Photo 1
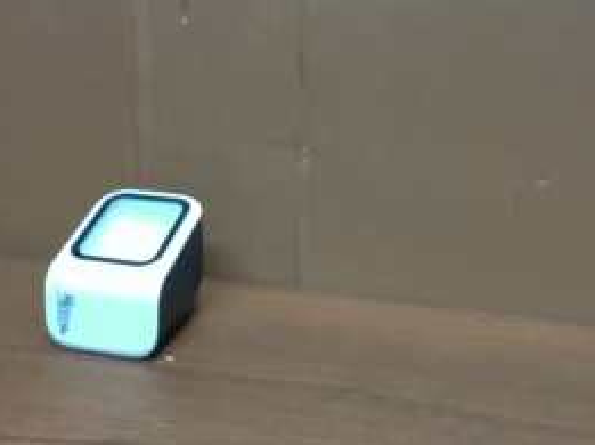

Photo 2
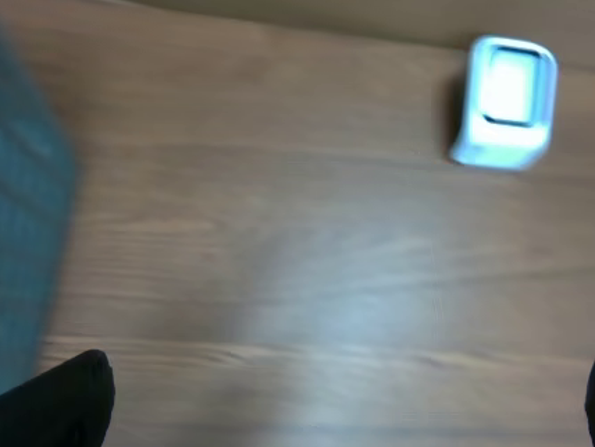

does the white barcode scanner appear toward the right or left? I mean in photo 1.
left
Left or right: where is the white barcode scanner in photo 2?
right
